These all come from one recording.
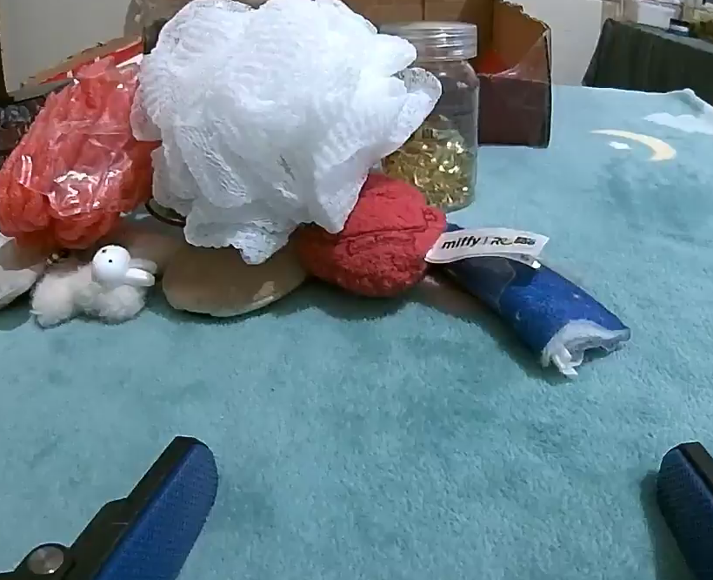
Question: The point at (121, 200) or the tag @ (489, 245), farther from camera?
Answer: the point at (121, 200)

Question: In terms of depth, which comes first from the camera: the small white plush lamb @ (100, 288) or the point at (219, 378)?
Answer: the point at (219, 378)

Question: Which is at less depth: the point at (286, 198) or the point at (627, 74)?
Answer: the point at (286, 198)

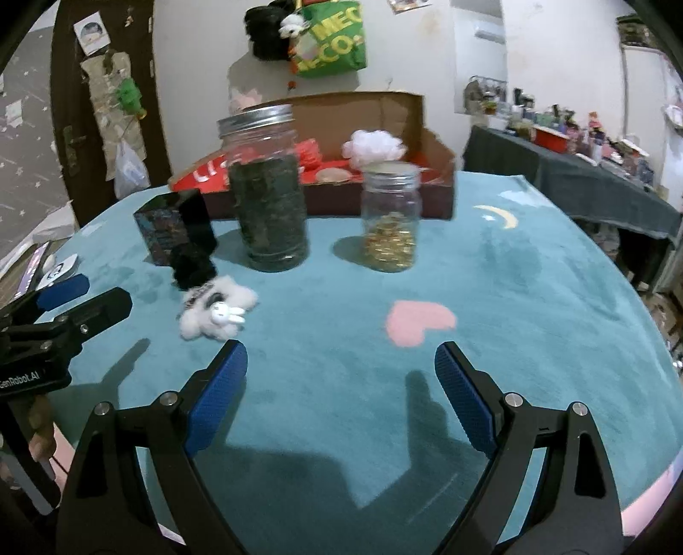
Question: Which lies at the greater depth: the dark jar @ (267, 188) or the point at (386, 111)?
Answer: the point at (386, 111)

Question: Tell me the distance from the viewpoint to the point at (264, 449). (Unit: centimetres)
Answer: 9.9 cm

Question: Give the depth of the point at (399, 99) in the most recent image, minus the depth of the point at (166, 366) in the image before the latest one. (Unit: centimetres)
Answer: 25.2 cm

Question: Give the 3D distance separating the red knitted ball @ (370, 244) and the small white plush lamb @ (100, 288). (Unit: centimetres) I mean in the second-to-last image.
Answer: 9.0 cm

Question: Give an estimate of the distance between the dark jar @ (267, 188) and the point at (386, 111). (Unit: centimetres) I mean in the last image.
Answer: 36.6 cm

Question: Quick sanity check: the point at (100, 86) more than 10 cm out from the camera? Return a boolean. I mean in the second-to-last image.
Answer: true

